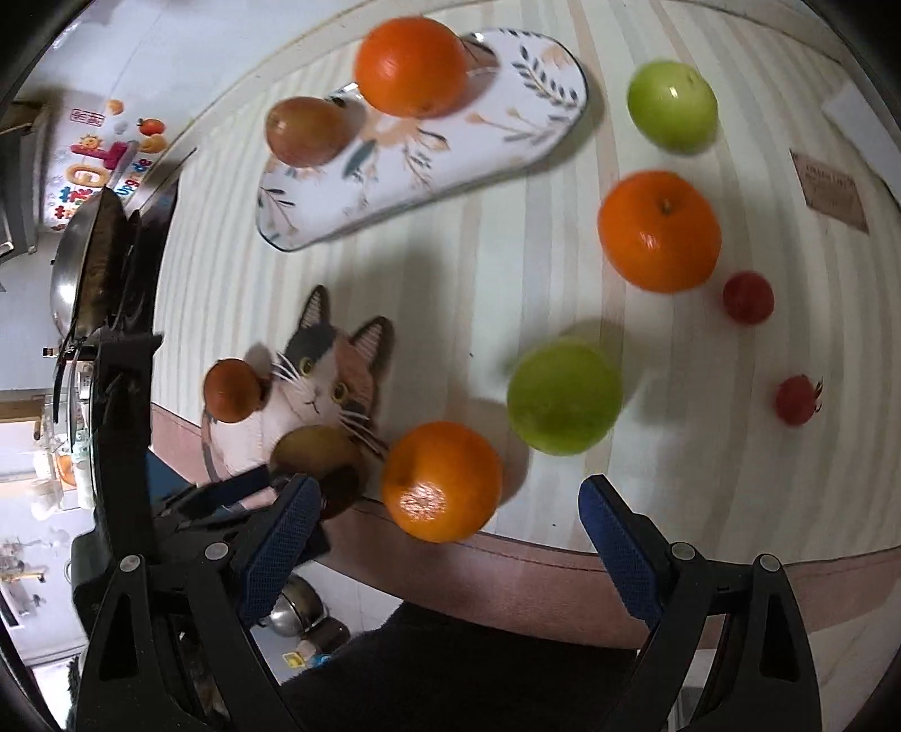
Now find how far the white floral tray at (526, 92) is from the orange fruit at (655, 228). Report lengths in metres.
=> approximately 0.146 meters
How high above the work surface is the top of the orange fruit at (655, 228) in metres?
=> approximately 0.047 meters
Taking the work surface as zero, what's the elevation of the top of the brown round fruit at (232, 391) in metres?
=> approximately 0.050 meters
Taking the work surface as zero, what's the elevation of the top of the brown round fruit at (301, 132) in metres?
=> approximately 0.070 meters
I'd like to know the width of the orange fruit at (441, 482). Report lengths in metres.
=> approximately 0.062 meters
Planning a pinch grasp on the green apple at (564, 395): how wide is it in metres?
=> approximately 0.049 meters
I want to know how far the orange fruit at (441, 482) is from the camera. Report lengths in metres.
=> approximately 0.160 meters
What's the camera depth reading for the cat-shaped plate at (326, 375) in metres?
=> approximately 0.247 meters
